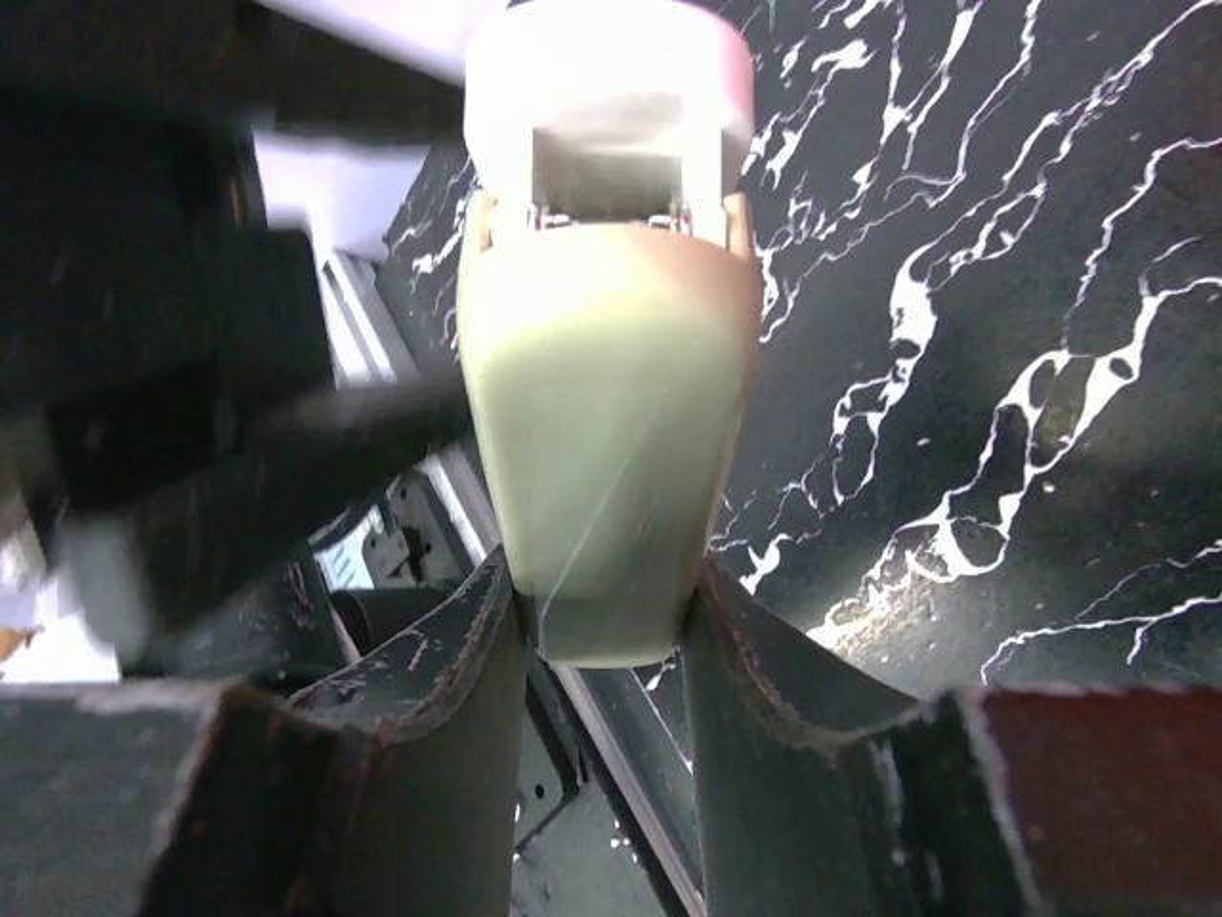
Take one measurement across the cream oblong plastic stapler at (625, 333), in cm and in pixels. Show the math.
Actual span ≈ 3.2 cm
Edges: (459, 333), (757, 333)
Apparent span = 757 − 459 = 298 px
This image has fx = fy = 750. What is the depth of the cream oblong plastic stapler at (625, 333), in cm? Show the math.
Distance from the camera = focal length × actual span / apparent span = 750 × 3.2 / 298 = 8.1 cm
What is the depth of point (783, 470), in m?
0.27
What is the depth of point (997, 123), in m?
0.23
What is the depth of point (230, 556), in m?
0.11
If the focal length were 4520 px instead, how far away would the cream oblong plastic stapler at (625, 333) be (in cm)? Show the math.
Distance from the camera = focal length × actual span / apparent span = 4520 × 3.2 / 298 = 48.5 cm
